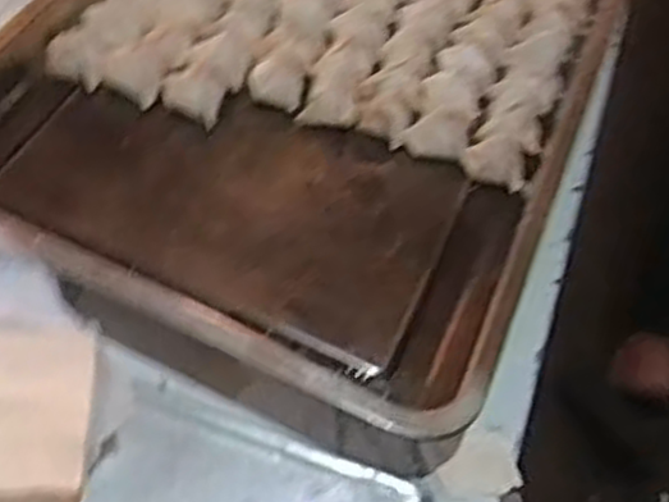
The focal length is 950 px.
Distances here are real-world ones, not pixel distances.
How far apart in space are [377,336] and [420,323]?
2.8 cm

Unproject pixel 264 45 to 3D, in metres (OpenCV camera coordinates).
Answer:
(-0.054, -0.157, 0.720)

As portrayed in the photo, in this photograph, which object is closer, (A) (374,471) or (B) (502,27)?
(A) (374,471)

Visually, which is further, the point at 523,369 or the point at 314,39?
the point at 314,39

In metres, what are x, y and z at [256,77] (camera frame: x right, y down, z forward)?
(-0.058, -0.130, 0.704)

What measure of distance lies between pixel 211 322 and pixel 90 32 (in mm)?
288

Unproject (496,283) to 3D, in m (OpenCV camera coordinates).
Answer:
(0.096, 0.019, 0.589)

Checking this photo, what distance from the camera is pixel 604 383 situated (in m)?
1.344

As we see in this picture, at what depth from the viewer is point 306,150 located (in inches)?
27.34

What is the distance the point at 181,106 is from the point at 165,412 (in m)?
0.242

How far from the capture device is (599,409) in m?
1.342

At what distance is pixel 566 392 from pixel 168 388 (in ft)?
2.938

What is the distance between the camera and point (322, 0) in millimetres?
763

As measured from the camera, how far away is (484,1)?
80.6 centimetres

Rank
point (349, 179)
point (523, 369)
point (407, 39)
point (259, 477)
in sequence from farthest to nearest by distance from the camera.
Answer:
point (407, 39)
point (349, 179)
point (523, 369)
point (259, 477)

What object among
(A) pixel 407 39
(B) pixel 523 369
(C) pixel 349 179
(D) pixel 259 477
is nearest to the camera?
(D) pixel 259 477

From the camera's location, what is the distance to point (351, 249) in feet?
2.157

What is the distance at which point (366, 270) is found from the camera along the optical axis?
2.125 ft

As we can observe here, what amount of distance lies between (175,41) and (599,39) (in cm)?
33.3

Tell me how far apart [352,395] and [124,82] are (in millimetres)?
301

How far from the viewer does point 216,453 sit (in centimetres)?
52.8

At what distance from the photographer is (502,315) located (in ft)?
1.886
